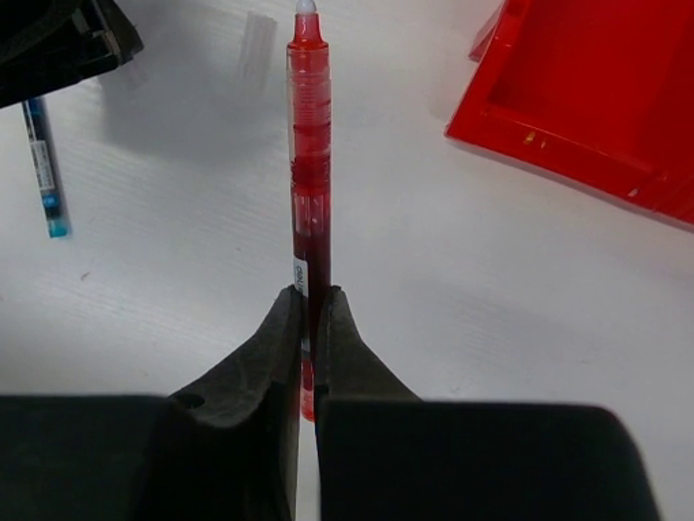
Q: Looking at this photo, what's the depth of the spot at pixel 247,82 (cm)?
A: 31.1 cm
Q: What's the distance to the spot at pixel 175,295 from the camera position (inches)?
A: 13.1 in
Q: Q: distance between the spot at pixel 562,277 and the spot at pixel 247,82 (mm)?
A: 221 mm
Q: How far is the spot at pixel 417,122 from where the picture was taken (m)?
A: 0.313 m
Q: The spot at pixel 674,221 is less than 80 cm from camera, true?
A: Yes
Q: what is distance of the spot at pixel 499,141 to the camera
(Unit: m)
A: 0.279 m
